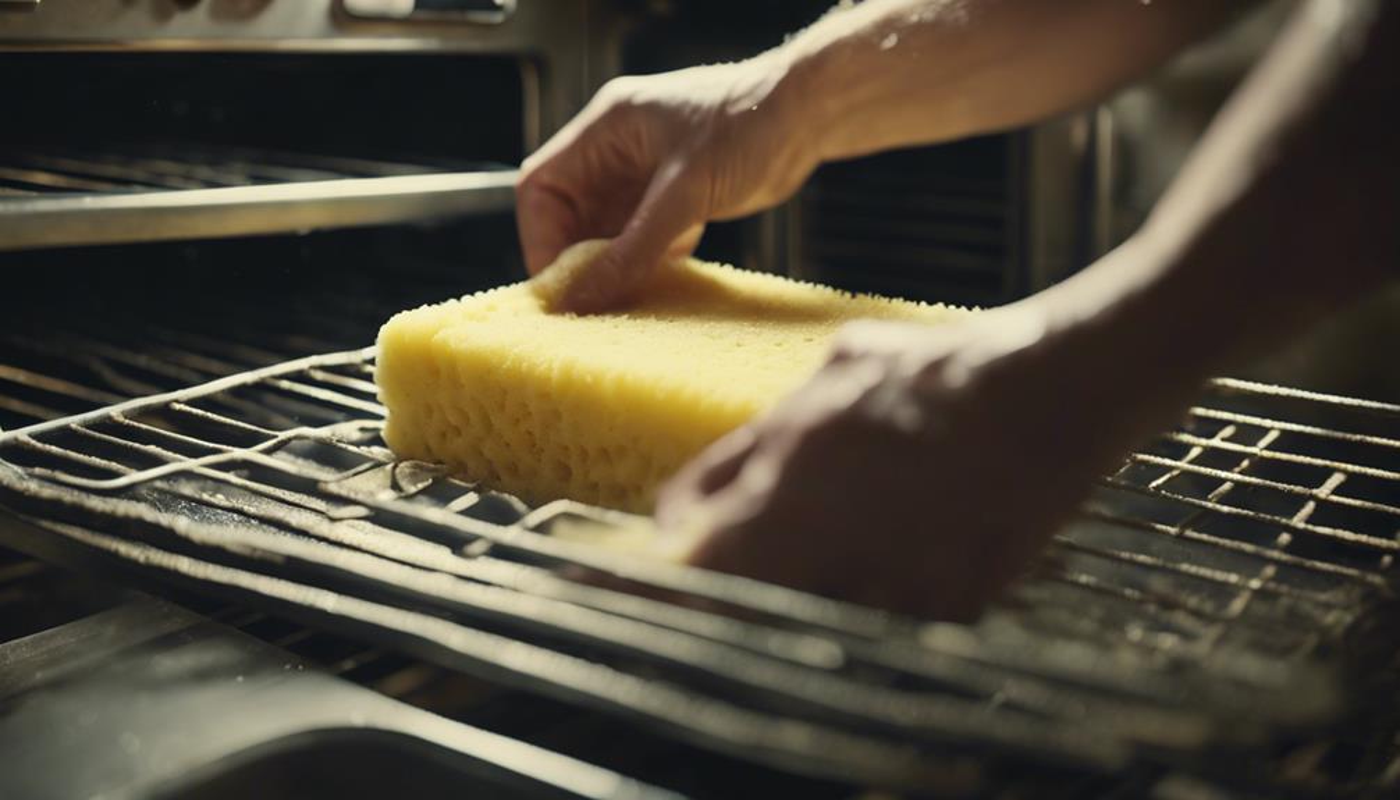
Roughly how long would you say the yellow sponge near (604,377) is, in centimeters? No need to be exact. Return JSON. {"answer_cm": 18}
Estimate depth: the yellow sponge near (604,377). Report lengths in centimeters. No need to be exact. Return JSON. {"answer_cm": 58}
